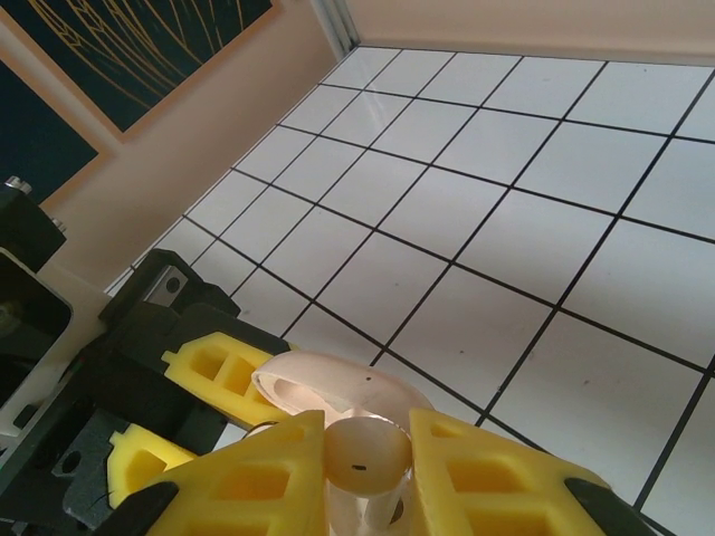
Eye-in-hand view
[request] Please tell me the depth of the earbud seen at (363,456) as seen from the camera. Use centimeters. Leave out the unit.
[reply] 8.3
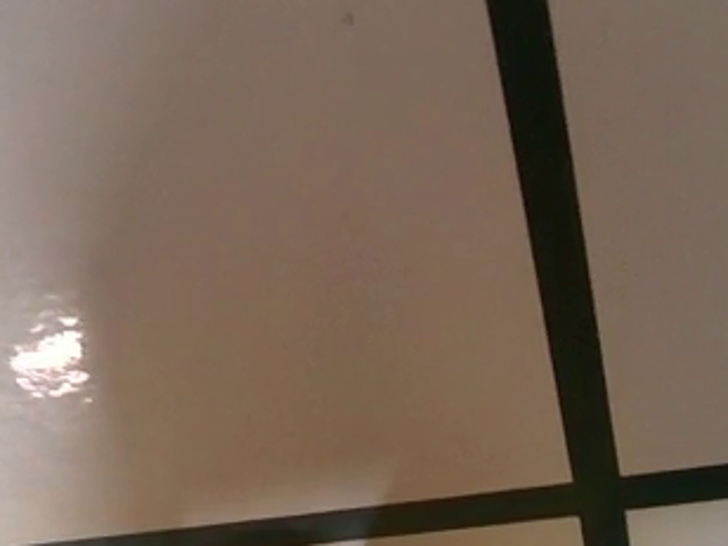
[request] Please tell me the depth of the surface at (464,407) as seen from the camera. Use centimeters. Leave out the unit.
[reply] 8.0
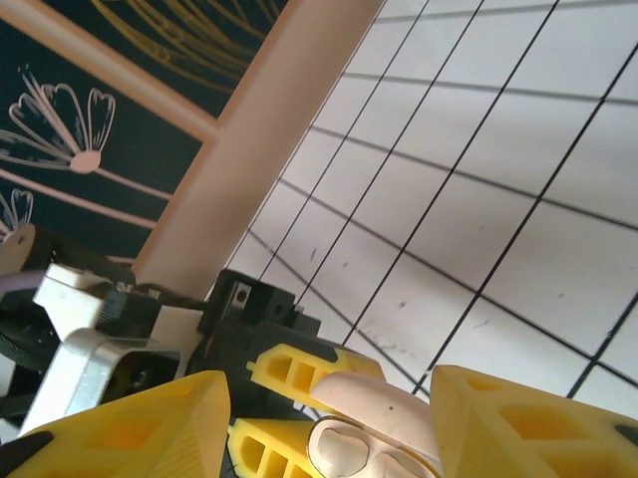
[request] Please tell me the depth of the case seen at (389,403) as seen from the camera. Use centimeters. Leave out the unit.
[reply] 12.4
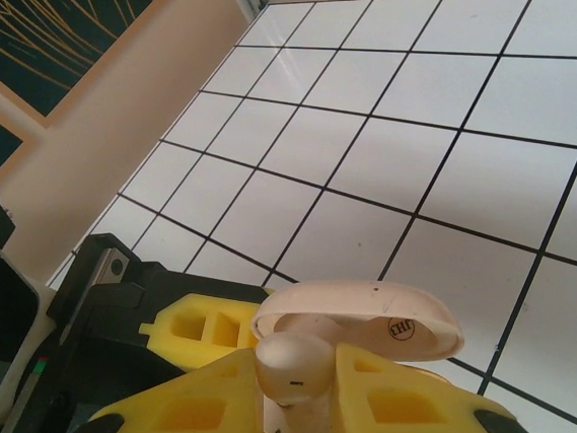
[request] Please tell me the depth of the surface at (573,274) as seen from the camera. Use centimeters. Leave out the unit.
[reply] 27.7
